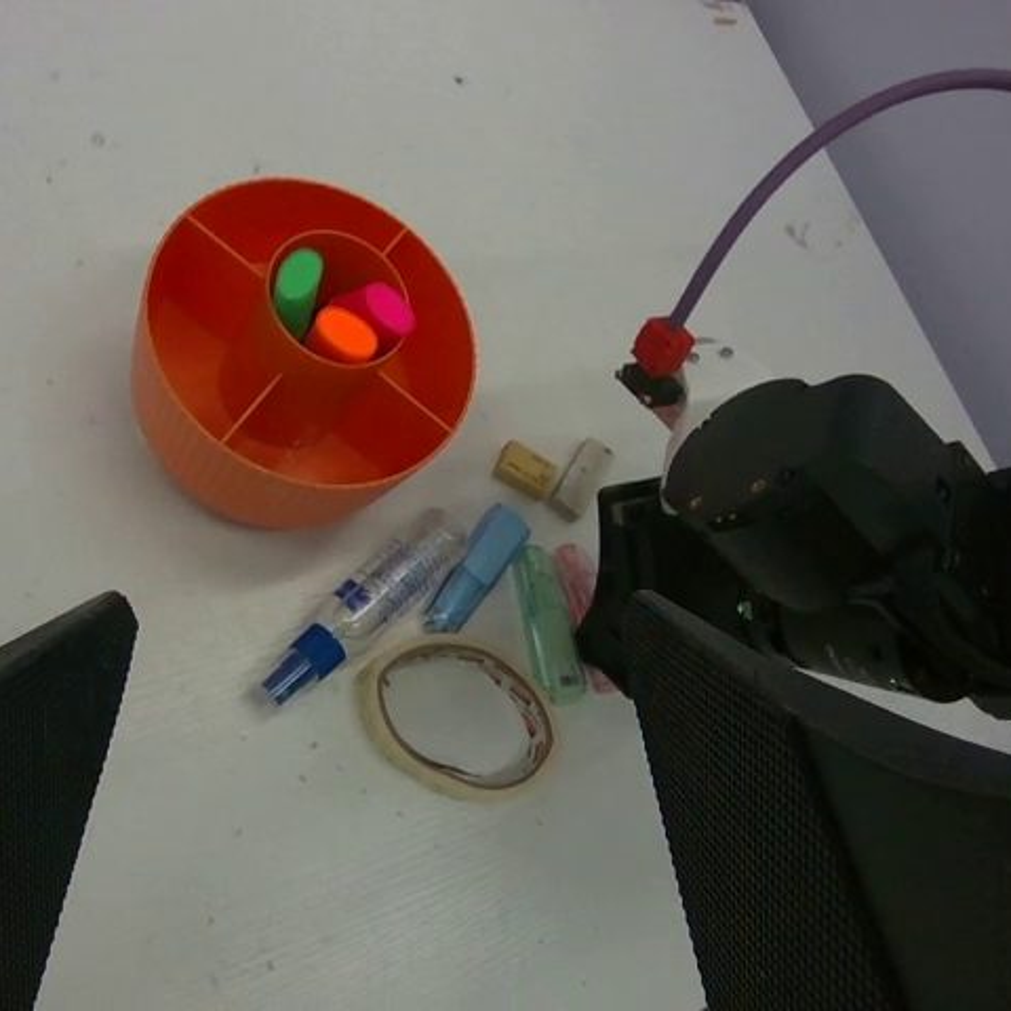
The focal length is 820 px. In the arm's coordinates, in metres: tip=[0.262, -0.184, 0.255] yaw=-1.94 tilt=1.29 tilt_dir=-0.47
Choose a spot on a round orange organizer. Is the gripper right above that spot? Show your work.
Round orange organizer: pixel (180, 422)
Going straight down, the gripper lands at: (187, 785)
Error right in the picture ≈ -0.028 m
Error up in the picture ≈ 0.130 m
Picture right, in the arm's axes = (cos(yaw), sin(yaw)) = (cos(-1.94), sin(-1.94)) = (-0.361, -0.933)
Picture up, in the arm's axes = (-sin(yaw), cos(yaw)) = (0.933, -0.361)
Move = error right × picture right + error up × picture up = -0.028 × (-0.361, -0.933) + 0.130 × (0.933, -0.361) = (0.131, -0.021) m
New position = tip + move = (0.262, -0.184) + (0.131, -0.021) = (0.393, -0.205) m
Length of the move = √(0.131² + (-0.021)²) = 0.133 m
Lined up (within 0.02 m)? 0.133 ≥ 0.02, so no
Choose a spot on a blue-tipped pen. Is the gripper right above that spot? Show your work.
Blue-tipped pen: pixel (361, 607)
Going straight down, the gripper lands at: (187, 785)
Error right in the picture ≈ 0.071 m
Error up in the picture ≈ 0.083 m
Picture right, in the arm's axes = (cos(yaw), sin(yaw)) = (cos(-1.94), sin(-1.94)) = (-0.361, -0.933)
Picture up, in the arm's axes = (-sin(yaw), cos(yaw)) = (0.933, -0.361)
Move = error right × picture right + error up × picture up = 0.071 × (-0.361, -0.933) + 0.083 × (0.933, -0.361) = (0.052, -0.096) m
New position = tip + move = (0.262, -0.184) + (0.052, -0.096) = (0.314, -0.280) m
Length of the move = √(0.052² + (-0.096)²) = 0.109 m
Lined up (within 0.02 m)? 0.109 ≥ 0.02, so no
